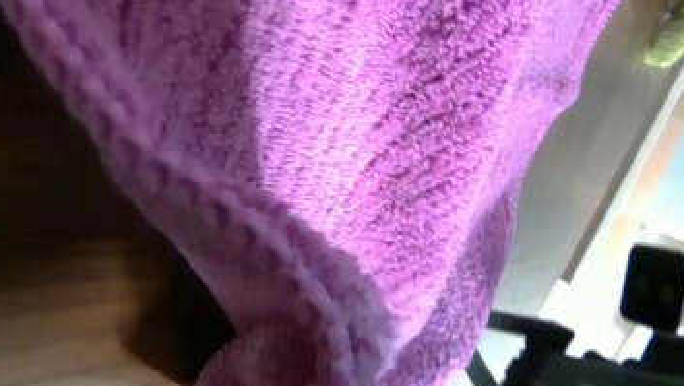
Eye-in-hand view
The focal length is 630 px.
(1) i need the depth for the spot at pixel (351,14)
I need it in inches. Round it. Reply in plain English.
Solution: The spot at pixel (351,14) sits 4 in from the camera.
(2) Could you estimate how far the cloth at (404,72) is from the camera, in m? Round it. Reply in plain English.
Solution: The camera is separated from the cloth at (404,72) by 0.12 m.
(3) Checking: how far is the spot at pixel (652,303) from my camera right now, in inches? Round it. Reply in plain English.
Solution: The spot at pixel (652,303) lies at roughly 13 in from the camera.
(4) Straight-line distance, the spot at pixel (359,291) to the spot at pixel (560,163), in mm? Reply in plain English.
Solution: From the spot at pixel (359,291) to the spot at pixel (560,163) it is 382 mm.
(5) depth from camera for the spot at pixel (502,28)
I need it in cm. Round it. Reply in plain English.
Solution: From the viewpoint of this photo, the spot at pixel (502,28) is 12 cm away.
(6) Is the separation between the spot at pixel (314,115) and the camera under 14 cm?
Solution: Yes
